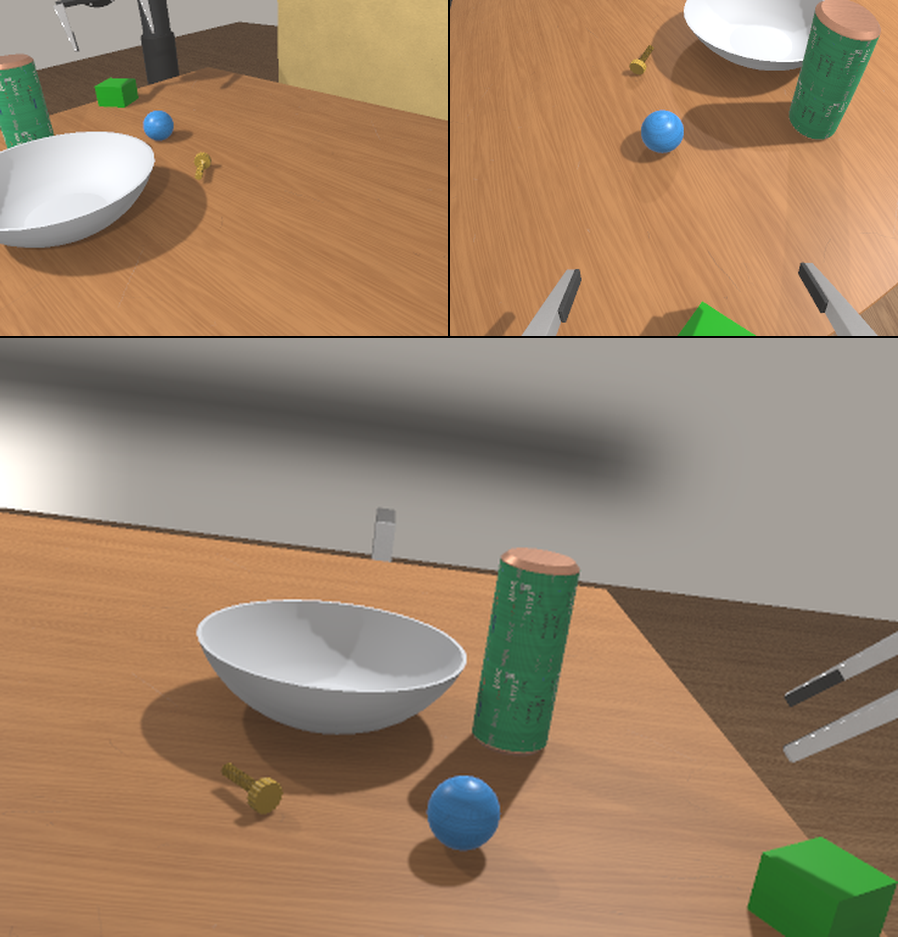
For my depth test, please say which of point (815, 233) and the can seen at (832, 66) is the farther object.
[A] point (815, 233)
[B] the can seen at (832, 66)
A
For my depth test, please say which of the bolt seen at (638, 65) and the ball seen at (662, 131) is the farther object.
[A] the ball
[B] the bolt
B
For my depth test, please say which of point (645, 305) and the bowl seen at (753, 21) is the farther object.
[A] the bowl seen at (753, 21)
[B] point (645, 305)
A
For my depth test, please say which of point (612, 5) and point (453, 225) is the farther object.
[A] point (612, 5)
[B] point (453, 225)
A
